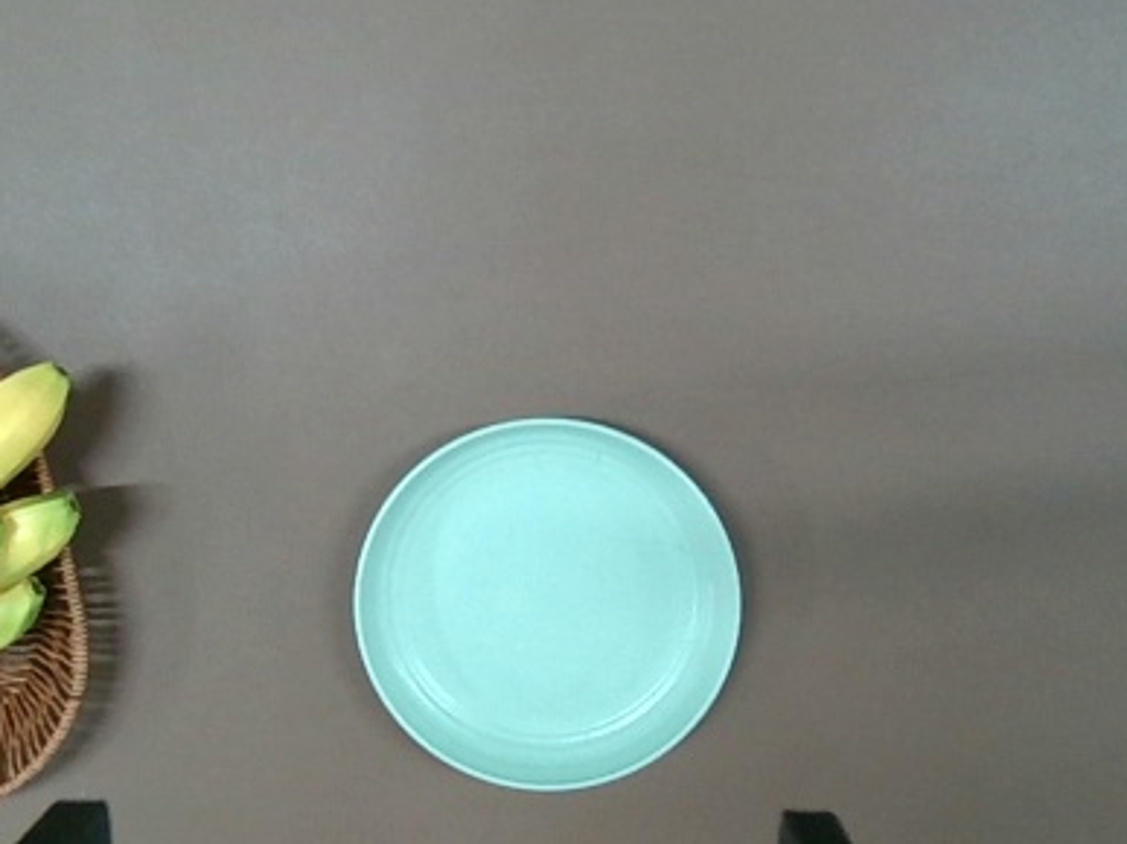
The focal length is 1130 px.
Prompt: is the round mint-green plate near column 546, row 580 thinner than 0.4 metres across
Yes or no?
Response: yes

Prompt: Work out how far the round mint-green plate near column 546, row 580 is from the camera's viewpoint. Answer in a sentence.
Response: The distance between the lens and the round mint-green plate near column 546, row 580 is 600 millimetres.

